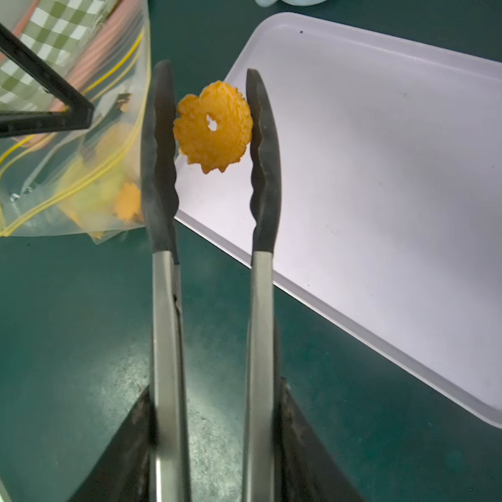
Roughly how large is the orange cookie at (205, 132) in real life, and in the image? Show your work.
Actual size ≈ 3.1 cm
Edge pixels: (179, 145), (249, 112)
Apparent size = √((249 - 179)² + (145 - 112)²) = 77 px
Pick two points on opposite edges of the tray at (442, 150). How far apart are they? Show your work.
Actual size ≈ 29.1 cm
Edge pixels: (378, 351), (452, 51)
Apparent size = √((452 - 378)² + (351 - 51)²) = 309 px
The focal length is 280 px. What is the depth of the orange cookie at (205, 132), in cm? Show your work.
Depth = focal length × actual size / apparent size = 280 × 3.1 / 77 = 11.3 cm
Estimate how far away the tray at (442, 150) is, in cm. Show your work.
Depth = focal length × actual size / apparent size = 280 × 29.1 / 309 = 26.4 cm
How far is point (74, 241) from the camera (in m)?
0.379
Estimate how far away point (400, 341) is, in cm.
24.3
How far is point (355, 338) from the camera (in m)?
0.255
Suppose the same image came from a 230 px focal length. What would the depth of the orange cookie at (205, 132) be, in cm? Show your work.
Depth = focal length × actual size / apparent size = 230 × 3.1 / 77 = 9.3 cm
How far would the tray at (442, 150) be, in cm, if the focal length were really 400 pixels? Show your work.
Depth = focal length × actual size / apparent size = 400 × 29.1 / 309 = 37.7 cm
